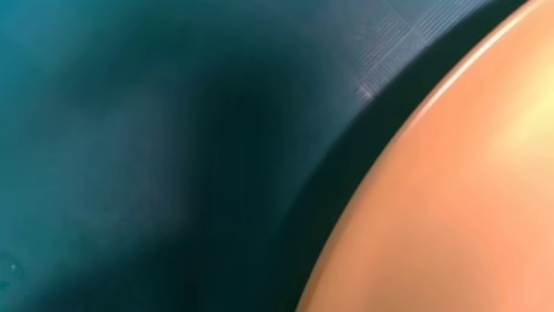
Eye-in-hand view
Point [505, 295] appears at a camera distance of 9.5 centimeters.
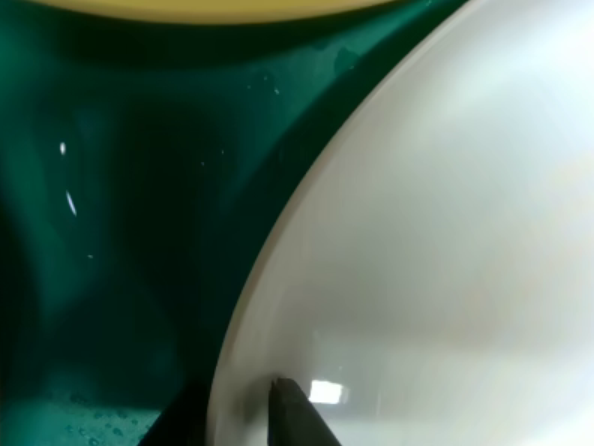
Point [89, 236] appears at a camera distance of 8.5 centimeters.
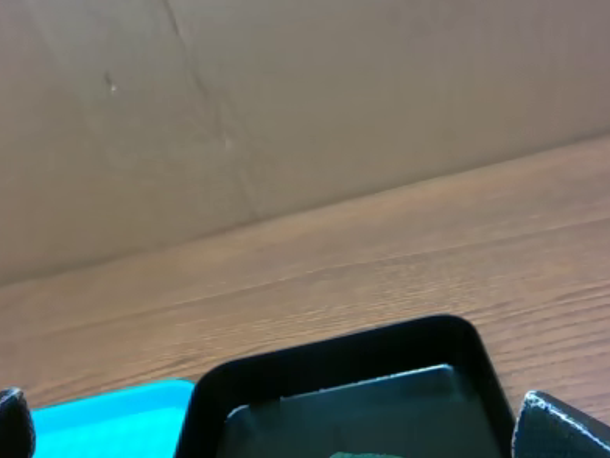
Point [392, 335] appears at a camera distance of 33.0 centimeters.
